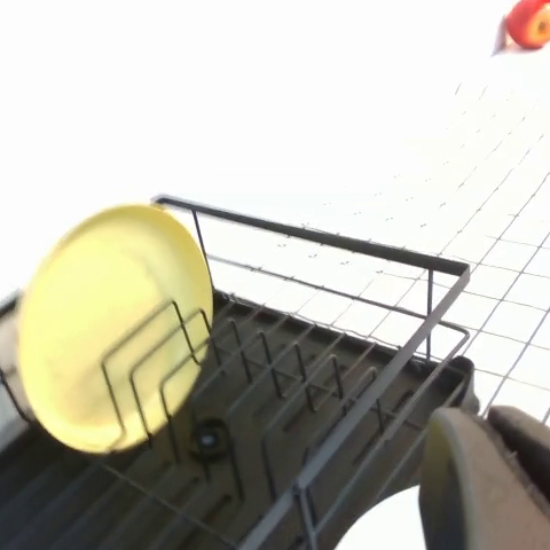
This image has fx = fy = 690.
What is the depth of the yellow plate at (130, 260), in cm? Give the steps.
True size ≈ 18.1 cm
Edge pixels: (114, 207), (114, 449)
Size in pixels = 449 - 207 = 242 px
Depth = focal length * true size / size in pixels = 690 * 18.1 / 242 = 51.6 cm
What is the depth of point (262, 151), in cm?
75.9
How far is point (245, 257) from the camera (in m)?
0.776
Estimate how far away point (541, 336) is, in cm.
58.7
